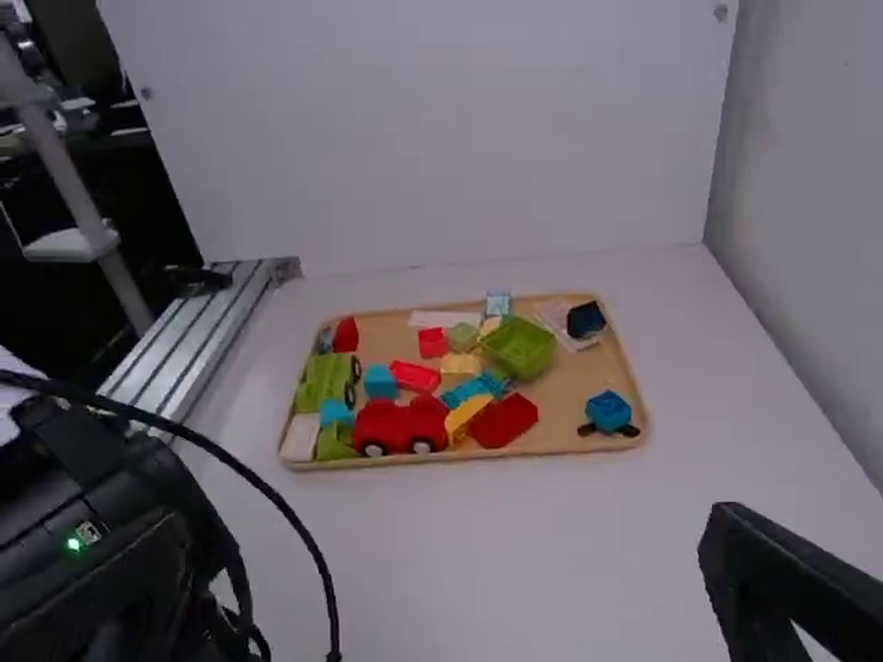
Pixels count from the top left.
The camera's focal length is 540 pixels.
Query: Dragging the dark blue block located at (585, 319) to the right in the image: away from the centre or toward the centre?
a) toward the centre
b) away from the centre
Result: b
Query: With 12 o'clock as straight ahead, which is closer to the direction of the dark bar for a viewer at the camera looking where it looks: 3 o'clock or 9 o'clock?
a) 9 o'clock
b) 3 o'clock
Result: b
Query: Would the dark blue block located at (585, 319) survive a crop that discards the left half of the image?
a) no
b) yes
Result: b
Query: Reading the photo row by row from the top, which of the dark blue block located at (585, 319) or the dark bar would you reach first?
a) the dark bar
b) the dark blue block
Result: b
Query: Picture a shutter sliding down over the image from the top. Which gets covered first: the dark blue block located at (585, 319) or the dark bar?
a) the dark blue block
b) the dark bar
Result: a
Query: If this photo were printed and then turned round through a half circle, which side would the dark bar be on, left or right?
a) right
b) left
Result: b
